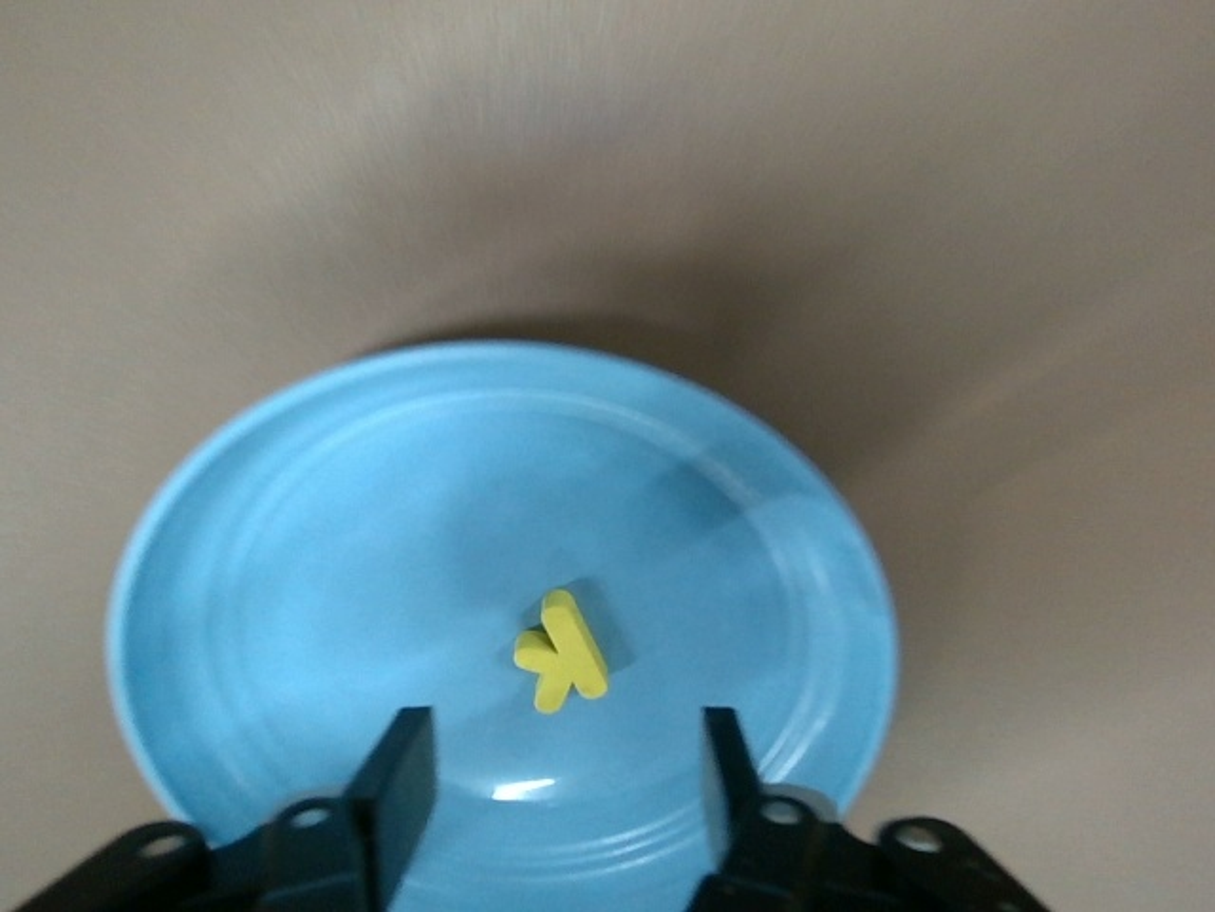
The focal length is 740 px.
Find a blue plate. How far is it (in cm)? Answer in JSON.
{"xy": [342, 551], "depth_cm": 18.7}
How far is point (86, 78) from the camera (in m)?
0.150
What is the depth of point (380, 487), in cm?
18.0
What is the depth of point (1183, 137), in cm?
16.5
